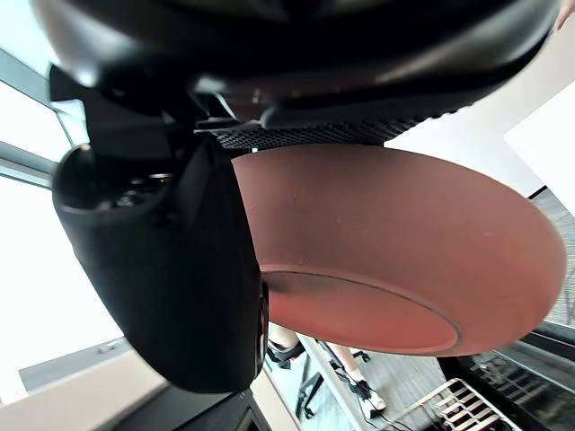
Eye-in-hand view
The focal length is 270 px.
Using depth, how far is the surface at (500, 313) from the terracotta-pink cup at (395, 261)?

5.4 cm

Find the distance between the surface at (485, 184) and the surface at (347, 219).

4.6 cm

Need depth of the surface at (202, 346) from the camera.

6.5 cm

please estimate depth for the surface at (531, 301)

9.4 cm

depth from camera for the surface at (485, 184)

8.5 cm

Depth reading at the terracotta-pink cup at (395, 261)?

7.8 cm

